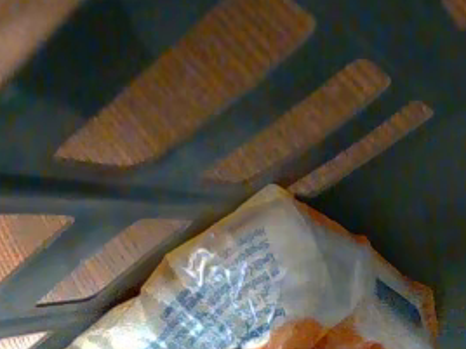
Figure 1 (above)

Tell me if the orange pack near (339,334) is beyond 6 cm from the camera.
Yes.
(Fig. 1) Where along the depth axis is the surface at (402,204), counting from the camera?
11.0 cm, roughly.
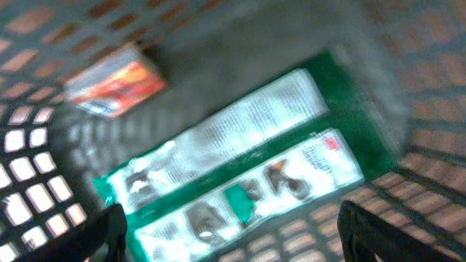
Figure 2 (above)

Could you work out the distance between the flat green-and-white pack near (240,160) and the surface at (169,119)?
About 8.9 cm, straight-line.
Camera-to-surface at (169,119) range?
Its depth is about 25.8 cm.
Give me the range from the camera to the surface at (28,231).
Around 20.7 cm.
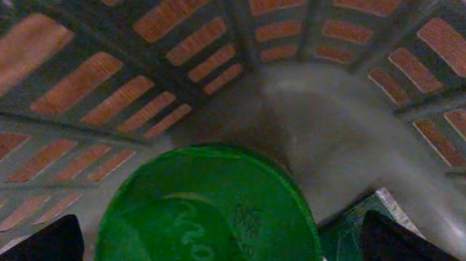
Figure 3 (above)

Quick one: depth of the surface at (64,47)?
The surface at (64,47) sits about 7.6 cm away.
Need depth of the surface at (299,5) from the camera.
11.0 cm or so.
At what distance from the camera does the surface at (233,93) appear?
It's roughly 16.5 cm from the lens.
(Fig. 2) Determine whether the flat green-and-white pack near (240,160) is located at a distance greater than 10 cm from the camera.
Yes.
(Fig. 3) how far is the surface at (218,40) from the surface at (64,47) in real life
Straight line: 5.7 cm.
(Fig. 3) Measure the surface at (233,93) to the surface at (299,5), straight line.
Looks like 6.4 cm.
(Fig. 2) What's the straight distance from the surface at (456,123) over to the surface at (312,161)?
The distance is about 12.0 cm.
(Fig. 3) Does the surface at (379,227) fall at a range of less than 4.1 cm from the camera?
No.
